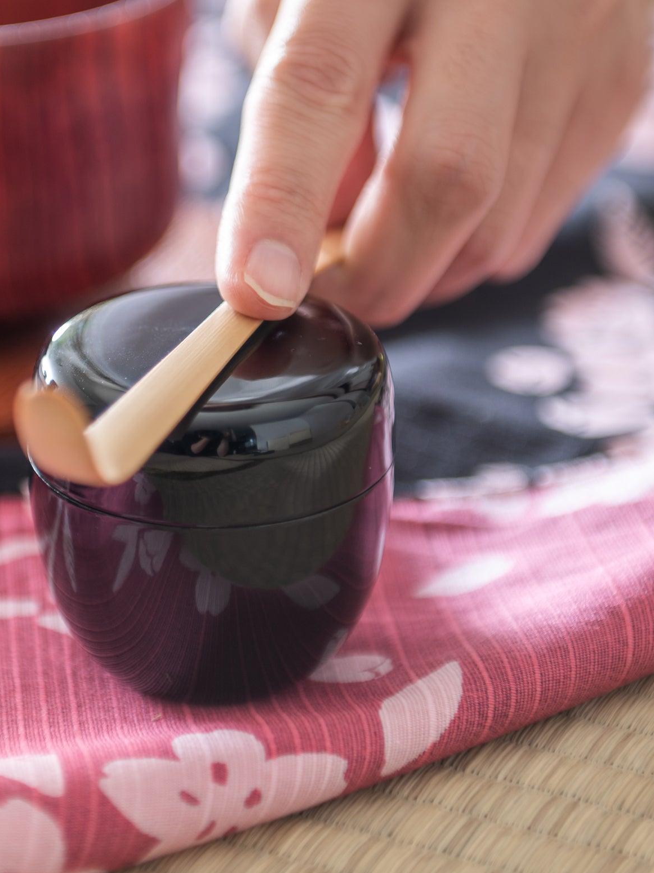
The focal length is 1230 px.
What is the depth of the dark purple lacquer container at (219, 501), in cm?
29.9
